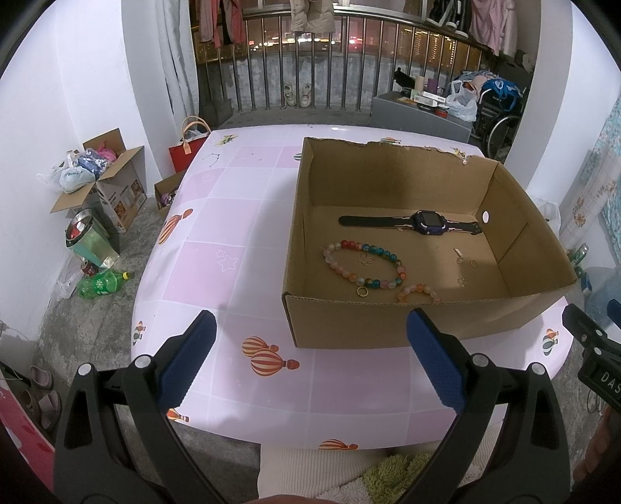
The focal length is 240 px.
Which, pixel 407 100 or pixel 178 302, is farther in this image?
pixel 407 100

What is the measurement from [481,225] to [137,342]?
21.55 inches

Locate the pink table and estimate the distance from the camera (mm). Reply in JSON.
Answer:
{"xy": [233, 240], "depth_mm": 311}

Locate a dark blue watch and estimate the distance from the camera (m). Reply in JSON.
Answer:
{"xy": [429, 224], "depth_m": 0.309}

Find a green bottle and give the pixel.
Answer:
(101,284)

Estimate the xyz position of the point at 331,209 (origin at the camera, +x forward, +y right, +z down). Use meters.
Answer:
(0.347, 0.028, -0.057)

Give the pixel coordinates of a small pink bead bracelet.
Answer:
(419, 289)

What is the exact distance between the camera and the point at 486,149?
1.27m

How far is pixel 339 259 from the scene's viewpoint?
289 millimetres

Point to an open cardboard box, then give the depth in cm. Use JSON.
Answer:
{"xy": [373, 330], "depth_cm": 17.2}

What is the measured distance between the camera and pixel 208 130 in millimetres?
1044

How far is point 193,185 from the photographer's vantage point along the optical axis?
0.41m

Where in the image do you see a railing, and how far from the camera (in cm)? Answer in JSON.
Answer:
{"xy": [330, 70], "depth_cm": 172.5}

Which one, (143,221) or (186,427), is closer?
(186,427)

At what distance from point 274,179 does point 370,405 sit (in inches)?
14.42

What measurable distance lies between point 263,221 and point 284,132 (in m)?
0.33

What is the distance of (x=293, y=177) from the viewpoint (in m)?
0.41

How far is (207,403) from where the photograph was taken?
0.18m

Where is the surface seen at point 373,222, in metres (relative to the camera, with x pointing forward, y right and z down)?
(0.326, 0.085, -0.036)

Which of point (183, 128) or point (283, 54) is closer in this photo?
point (183, 128)

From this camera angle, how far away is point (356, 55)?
159.3cm

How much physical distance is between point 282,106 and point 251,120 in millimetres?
405

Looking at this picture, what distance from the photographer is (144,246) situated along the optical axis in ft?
2.96
